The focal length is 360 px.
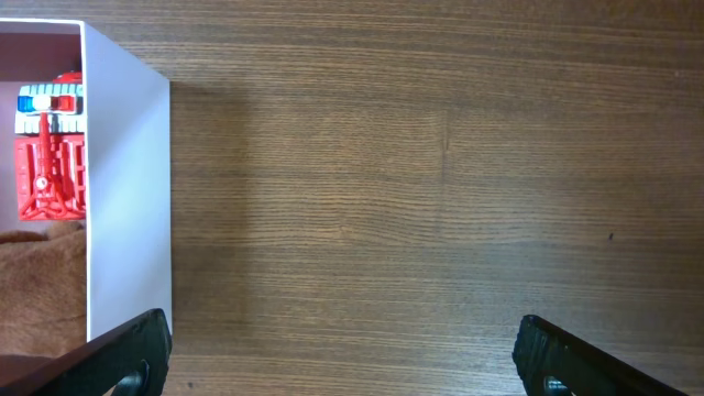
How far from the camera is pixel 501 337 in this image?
0.274 m

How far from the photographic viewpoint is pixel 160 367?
8.9 centimetres

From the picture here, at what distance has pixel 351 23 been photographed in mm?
268

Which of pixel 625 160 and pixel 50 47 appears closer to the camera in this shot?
pixel 50 47

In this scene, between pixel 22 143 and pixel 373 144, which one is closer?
pixel 22 143

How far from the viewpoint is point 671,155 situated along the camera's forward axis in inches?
10.95

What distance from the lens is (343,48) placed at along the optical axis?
0.268 m

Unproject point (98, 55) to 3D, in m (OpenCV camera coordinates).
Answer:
(-0.128, -0.072, 0.181)

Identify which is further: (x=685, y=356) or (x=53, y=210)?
(x=685, y=356)

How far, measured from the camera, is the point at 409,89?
27.0cm

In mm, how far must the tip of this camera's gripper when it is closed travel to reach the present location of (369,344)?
192

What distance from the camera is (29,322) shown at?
0.258m

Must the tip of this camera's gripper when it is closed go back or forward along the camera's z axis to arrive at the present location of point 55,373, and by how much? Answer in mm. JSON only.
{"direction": "back", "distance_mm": 34}

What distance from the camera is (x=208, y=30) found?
0.868 ft

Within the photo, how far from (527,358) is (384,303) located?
18.7 centimetres

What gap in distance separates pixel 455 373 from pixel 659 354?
163mm

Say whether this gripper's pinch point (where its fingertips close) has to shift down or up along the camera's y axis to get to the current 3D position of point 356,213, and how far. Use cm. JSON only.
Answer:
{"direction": "up", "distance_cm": 2.2}

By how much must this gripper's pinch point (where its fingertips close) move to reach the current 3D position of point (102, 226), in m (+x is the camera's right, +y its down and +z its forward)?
(-0.129, -0.019, 0.091)

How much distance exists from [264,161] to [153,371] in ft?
0.634

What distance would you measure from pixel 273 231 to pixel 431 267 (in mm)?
123

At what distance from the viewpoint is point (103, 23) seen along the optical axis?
0.859ft

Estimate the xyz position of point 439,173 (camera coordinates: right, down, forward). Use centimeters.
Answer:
(6.9, -1.8, 27.1)

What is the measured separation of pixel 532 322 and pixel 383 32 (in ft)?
0.788

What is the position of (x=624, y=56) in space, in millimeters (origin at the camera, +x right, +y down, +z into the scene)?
(216, -110, 276)

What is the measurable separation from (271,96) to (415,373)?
237 mm
